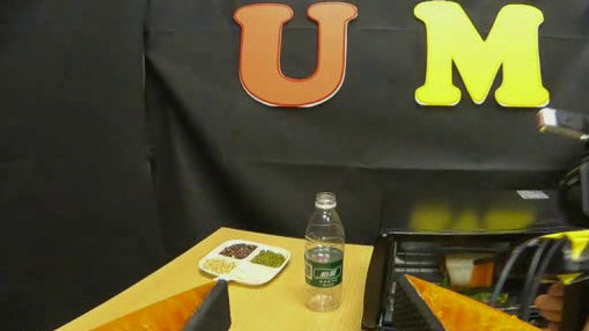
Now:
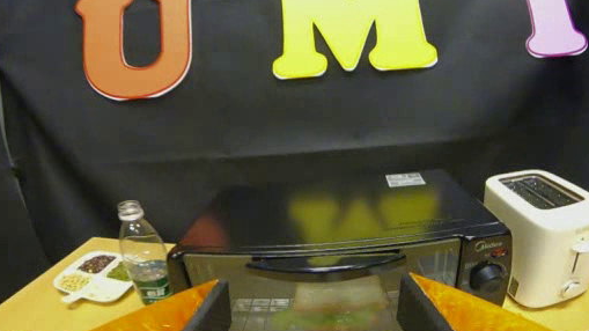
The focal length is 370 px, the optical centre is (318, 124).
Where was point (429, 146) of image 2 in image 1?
[536, 173]
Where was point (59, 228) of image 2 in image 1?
[186, 216]
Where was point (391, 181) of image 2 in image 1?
[522, 194]
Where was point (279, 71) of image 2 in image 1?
[420, 98]
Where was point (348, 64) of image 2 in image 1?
[478, 98]
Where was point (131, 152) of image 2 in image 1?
[275, 153]
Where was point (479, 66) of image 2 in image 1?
[581, 110]
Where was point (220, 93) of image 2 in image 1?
[365, 110]
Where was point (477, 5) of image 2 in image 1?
[584, 57]
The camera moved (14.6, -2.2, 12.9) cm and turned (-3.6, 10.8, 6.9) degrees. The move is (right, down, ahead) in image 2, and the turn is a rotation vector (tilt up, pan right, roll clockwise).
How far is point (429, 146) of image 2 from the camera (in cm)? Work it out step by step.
Same point in image 1: (536, 173)
Lens distortion: too large to triangulate
Depth ~ 72.7 cm
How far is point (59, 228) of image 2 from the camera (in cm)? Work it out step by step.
Same point in image 1: (186, 216)
Lens distortion: too large to triangulate
Depth ~ 74.4 cm
